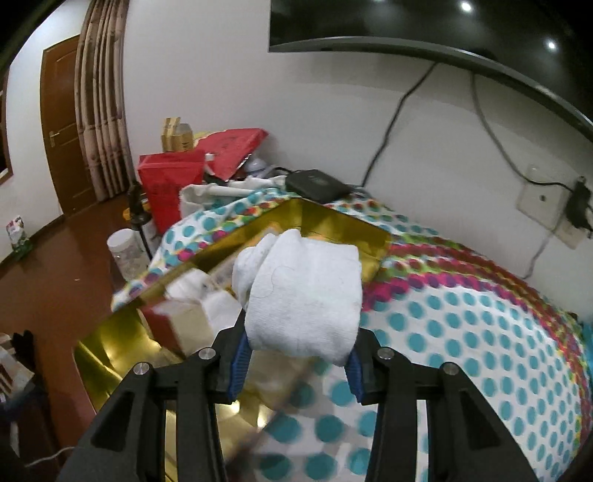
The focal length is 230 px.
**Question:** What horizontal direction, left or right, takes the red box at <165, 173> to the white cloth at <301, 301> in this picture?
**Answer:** right

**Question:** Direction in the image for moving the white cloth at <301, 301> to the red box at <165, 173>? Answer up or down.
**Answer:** up

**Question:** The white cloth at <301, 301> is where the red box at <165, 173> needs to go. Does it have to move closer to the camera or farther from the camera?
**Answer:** closer

